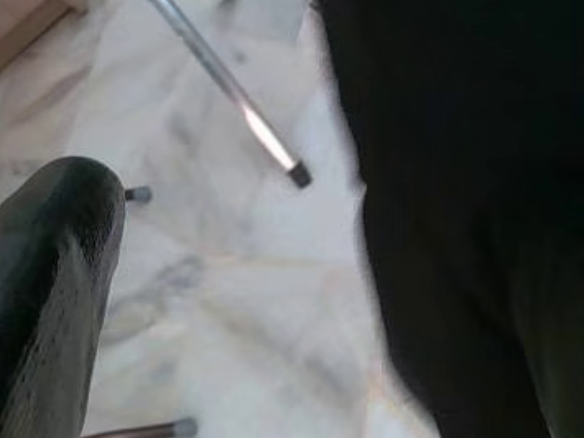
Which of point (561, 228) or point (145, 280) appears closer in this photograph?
point (561, 228)

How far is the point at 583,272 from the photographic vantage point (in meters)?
0.078

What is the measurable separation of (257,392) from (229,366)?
0.184ft

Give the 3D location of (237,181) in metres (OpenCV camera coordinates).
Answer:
(-0.081, -0.054, 0.972)

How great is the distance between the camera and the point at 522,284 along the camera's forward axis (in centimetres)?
8.9

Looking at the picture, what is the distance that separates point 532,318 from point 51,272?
0.059 metres

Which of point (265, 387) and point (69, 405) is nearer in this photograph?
point (69, 405)

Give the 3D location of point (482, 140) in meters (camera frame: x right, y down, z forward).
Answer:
(0.027, -0.011, 0.095)

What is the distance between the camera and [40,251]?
70 millimetres

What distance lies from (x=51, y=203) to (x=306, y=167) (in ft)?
2.744

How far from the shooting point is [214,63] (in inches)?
33.36

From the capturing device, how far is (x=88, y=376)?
0.277 feet

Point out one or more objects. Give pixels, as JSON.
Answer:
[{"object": "black cloth", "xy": [527, 107]}]

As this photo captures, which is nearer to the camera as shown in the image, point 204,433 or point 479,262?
point 479,262

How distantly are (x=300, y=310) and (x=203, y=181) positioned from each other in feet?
0.912

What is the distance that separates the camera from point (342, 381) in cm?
79.2

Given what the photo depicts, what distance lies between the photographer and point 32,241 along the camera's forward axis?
7.1 centimetres

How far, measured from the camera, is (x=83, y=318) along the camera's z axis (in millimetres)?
78
